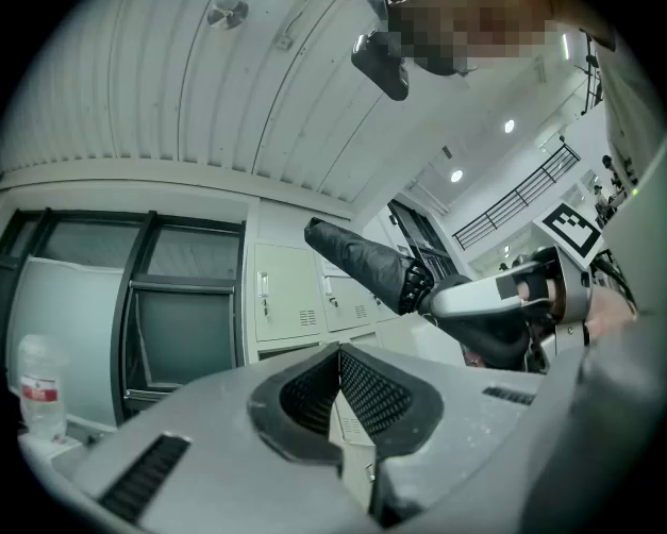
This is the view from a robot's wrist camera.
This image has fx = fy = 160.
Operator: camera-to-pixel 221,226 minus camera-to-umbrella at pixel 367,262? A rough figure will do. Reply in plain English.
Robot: That's about 4 feet.
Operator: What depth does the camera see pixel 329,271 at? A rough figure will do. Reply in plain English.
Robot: Looks like 3 feet.
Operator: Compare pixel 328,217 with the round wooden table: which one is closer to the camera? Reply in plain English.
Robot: The camera can't see the round wooden table from here.
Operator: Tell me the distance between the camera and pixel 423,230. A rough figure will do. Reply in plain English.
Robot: About 16 feet from the camera.
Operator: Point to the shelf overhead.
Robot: I can't see the shelf overhead here.
